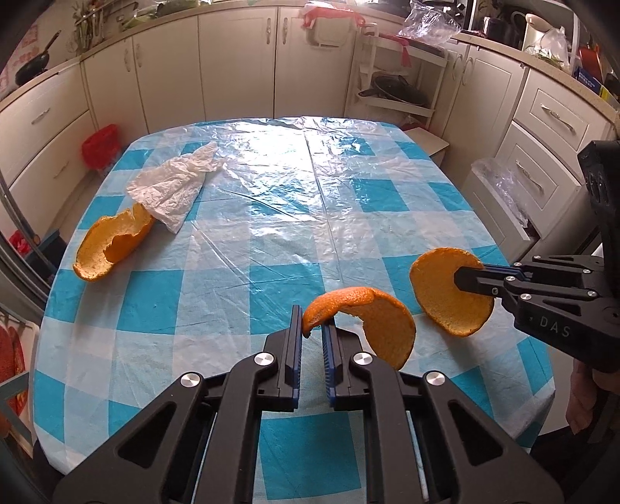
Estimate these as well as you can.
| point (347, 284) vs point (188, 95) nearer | point (347, 284) |
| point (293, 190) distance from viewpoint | 24.5 cm |
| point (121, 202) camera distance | 21.9 cm |
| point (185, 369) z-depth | 12.9 cm |
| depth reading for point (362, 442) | 10.8 cm |
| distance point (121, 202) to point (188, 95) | 109.1 cm |
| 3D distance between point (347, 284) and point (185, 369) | 13.3 cm |
